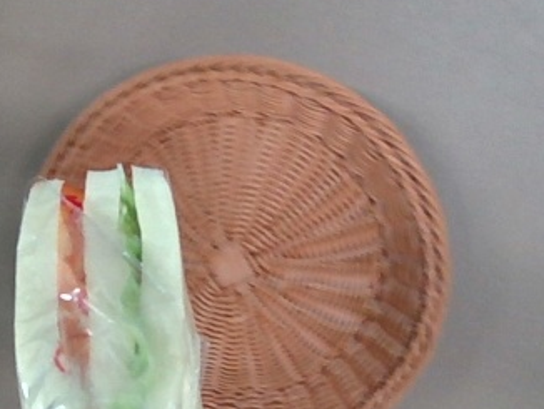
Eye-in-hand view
> Give the depth of the wrapped sandwich at (x=105, y=353) relative to the camera.
0.158 m
> Give the depth of pixel (x=107, y=30) relative to the camera.
0.466 m
> Give the depth of pixel (x=533, y=209) relative to the camera.
0.477 m
> Give the depth of pixel (x=224, y=374) relative to the camera.
0.500 m
> Give the depth of pixel (x=347, y=308) relative to the camera.
0.485 m
> Give the depth of pixel (x=85, y=247) relative to the camera.
0.174 m
> Depth to pixel (x=125, y=2), please.
0.462 m
> the depth at pixel (x=60, y=112)?
0.480 m
